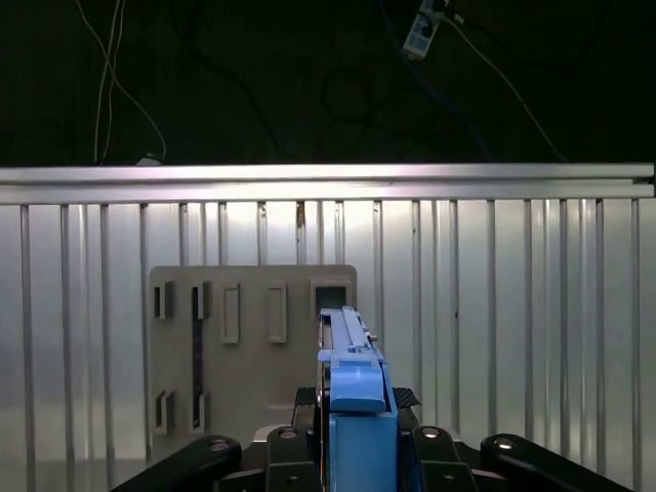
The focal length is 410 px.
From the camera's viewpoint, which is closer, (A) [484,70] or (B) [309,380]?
(B) [309,380]

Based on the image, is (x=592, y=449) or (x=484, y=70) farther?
(x=484, y=70)

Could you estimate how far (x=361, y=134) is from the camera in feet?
4.077

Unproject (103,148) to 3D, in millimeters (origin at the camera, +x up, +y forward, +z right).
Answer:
(311, 1225, -676)

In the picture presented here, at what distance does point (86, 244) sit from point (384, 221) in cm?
30.5

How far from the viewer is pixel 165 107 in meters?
1.225

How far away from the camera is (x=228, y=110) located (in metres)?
1.228

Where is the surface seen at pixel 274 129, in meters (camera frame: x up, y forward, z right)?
(0.366, 1.233, -0.156)

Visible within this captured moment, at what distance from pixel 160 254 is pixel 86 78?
1.112m

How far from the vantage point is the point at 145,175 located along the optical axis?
411mm

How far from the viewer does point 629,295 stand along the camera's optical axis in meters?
0.431

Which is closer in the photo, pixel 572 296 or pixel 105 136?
pixel 572 296

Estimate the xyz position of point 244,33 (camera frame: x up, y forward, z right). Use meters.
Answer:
(0.658, 1.223, -0.246)

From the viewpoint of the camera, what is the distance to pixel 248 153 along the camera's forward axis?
1.234 meters

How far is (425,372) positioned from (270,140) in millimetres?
970

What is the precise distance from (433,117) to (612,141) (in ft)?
1.920

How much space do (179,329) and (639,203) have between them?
500 millimetres

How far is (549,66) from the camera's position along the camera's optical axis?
1.266 meters

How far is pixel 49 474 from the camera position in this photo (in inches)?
16.20

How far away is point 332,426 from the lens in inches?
4.91

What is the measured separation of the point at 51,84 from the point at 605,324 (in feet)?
4.902
